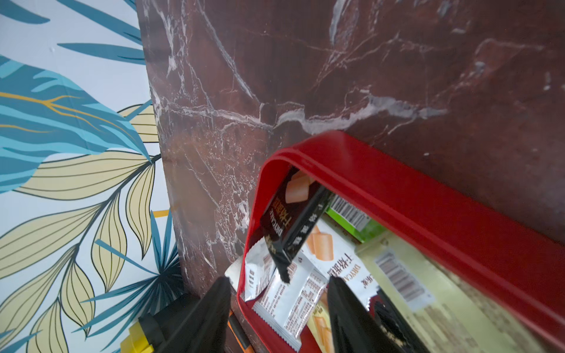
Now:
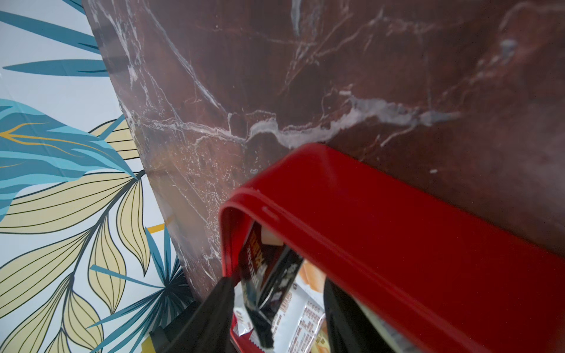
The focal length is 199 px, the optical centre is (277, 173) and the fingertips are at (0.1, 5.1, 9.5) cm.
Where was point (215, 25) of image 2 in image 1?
[263, 30]
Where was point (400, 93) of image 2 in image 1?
[406, 94]
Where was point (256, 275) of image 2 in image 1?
[280, 226]
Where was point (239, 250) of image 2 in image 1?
[262, 214]
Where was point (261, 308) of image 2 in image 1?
[284, 248]
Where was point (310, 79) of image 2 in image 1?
[337, 79]
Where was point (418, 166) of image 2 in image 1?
[415, 150]
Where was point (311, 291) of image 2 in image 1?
[316, 260]
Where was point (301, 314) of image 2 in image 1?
[303, 284]
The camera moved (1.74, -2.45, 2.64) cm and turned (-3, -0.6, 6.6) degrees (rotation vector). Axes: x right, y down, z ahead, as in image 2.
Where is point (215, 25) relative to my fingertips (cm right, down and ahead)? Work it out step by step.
Match in image 1: (263, 30)
Lens distortion: small
Without the rotation = (263, 30) rotated by (3, 0.6, -6.6) degrees = (247, 16)
Parallax in x = 247 - 215 = 32 px
Pixels from centre = 247 - 277 = -30 px
Depth = (focal length * move right - pixels from centre * move ahead) / parallax = (199 * 1.74 - (-30) * 2.64) / 32 = (346.26 - (-79.2)) / 32 = 425.46 / 32 = 13.3 cm
Right of the camera: about -4.1 cm
Down from the camera: about -9.3 cm
From the fingertips = (right, down, depth) - fingertips = (-4.1, -9.3, 13.3) - (0.1, 5.1, 9.5) = (-4.2, -14.4, 3.8) cm
Is that point where the fingertips would close? no
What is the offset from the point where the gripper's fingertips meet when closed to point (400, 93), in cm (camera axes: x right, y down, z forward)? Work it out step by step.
Match in image 1: (406, 94)
Lens distortion: small
Without the rotation = (406, 94) rotated by (3, 0.6, -6.6) degrees = (401, 66)
Parallax in y = 66 - 93 = -27 px
Pixels from centre = 66 - 173 = -107 px
Depth = (focal length * move down - pixels from centre * move ahead) / parallax = (199 * (-2.45) - (-107) * 2.64) / (-27) = (-487.55 - (-282.48)) / (-27) = -205.07 / (-27) = 7.6 cm
Right of the camera: about 4.7 cm
Down from the camera: about -2.8 cm
From the fingertips = (right, down, depth) - fingertips = (4.7, -2.8, 7.6) - (0.1, 5.1, 9.5) = (4.6, -7.9, -1.9) cm
Is that point where the fingertips would close? no
